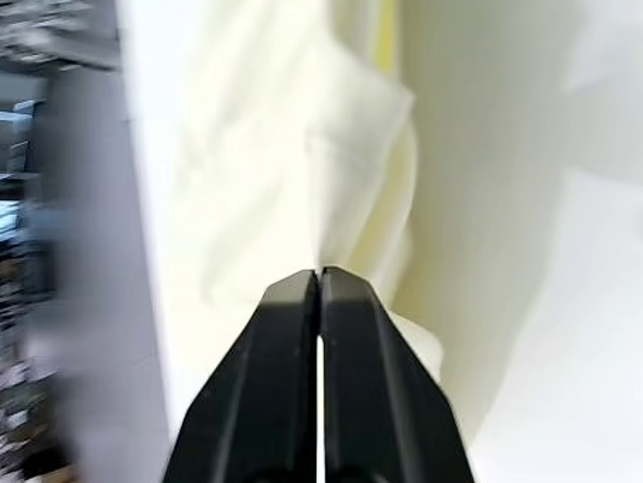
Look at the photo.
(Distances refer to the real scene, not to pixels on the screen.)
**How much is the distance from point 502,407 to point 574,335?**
They're about 4.4 cm apart.

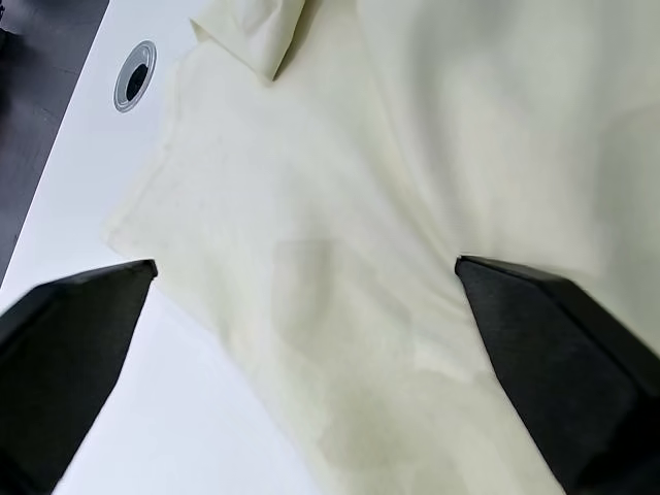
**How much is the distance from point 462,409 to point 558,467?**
They're about 3.0 cm apart.

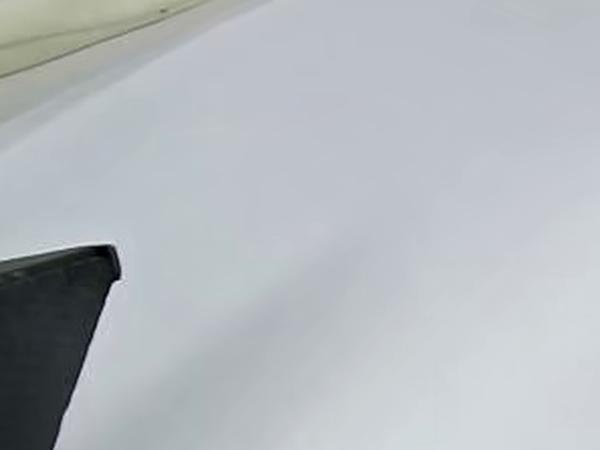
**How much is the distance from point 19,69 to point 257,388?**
They're about 10.2 cm apart.

